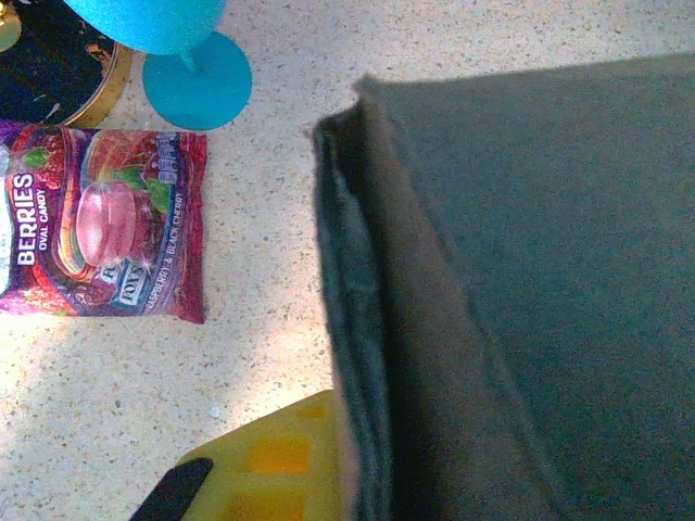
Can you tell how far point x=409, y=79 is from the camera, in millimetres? About 321 millimetres.
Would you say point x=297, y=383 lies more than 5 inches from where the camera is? Yes
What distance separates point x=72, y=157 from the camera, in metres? The camera is 0.249 metres from point x=72, y=157.
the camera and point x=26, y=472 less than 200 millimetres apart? No
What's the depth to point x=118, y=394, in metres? 0.281 metres.
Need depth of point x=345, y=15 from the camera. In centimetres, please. 31.7 centimetres or so.
